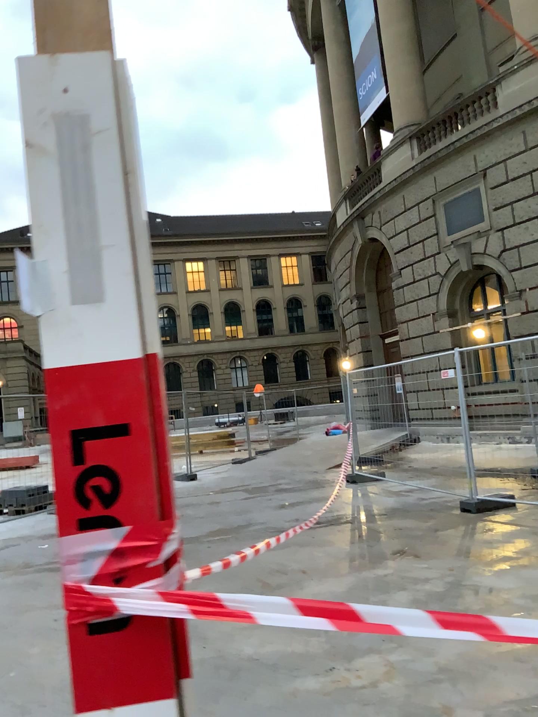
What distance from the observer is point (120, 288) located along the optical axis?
90 cm

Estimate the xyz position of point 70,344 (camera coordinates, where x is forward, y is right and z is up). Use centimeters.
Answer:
(90, -30, 1)

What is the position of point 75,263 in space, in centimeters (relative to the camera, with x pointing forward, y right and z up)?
(88, -28, 13)

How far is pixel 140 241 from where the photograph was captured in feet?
3.06

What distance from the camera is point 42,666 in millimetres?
3465

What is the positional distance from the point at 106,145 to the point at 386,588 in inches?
168

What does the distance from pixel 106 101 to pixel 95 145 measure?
0.25ft

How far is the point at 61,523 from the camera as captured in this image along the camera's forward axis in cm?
90

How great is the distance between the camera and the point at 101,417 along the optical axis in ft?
2.95

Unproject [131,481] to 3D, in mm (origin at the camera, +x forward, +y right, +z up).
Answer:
(882, -201, -194)

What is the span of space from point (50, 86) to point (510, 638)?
369cm

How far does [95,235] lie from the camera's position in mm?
887

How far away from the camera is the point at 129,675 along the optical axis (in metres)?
0.87

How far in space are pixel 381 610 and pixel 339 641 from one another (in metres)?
0.58

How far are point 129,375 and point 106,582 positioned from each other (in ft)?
1.01

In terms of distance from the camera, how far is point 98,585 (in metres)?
0.88

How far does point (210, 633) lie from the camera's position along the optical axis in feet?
12.9
